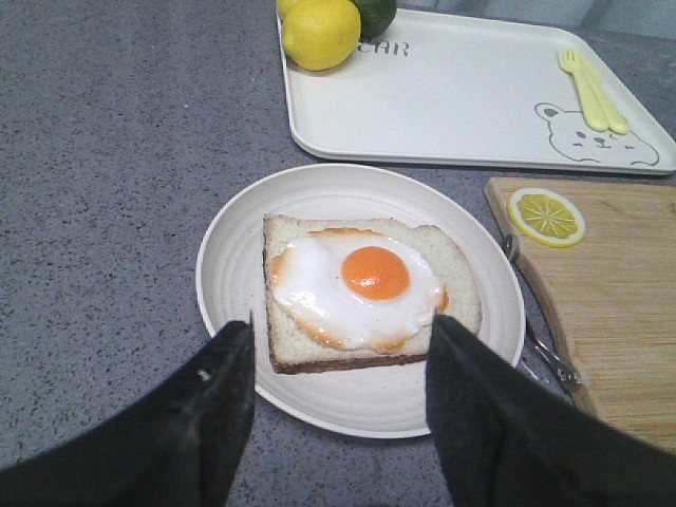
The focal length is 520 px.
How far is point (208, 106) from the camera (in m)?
0.443
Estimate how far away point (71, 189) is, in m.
0.353
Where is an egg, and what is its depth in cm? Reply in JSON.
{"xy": [359, 284], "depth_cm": 30.9}
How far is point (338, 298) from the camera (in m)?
0.302
